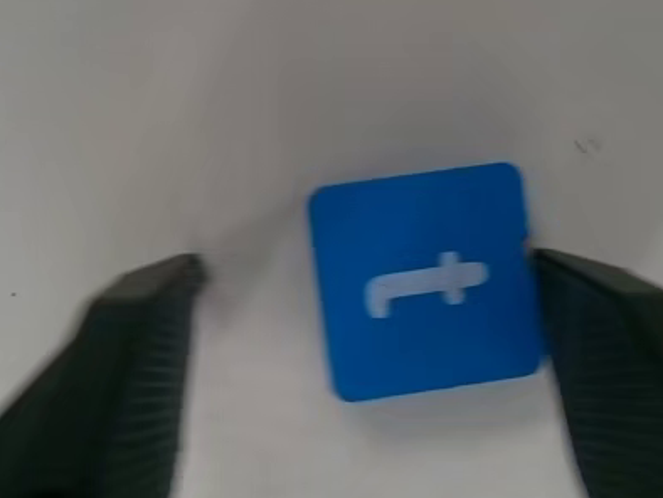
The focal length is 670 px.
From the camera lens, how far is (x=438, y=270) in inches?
3.73

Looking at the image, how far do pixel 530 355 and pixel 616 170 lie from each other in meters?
0.035

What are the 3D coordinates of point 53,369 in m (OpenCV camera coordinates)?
(-0.029, 0.012, 0.069)

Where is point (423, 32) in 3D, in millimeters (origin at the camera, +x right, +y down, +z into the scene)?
(15, -35, 107)

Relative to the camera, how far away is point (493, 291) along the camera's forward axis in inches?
3.78

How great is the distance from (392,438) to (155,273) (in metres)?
0.043

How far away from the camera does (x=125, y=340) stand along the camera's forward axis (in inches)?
2.82

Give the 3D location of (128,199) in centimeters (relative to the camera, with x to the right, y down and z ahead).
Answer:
(-3.2, -0.8, 10.5)

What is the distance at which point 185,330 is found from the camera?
93mm

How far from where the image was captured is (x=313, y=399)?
4.06 inches

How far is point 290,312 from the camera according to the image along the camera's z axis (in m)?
0.106

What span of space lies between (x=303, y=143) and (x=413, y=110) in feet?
0.061

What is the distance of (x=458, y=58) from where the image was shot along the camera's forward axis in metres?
0.107

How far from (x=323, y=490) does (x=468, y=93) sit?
0.216 ft

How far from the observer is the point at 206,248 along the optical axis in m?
0.106

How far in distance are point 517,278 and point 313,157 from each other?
0.121 ft

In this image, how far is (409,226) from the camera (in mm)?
94
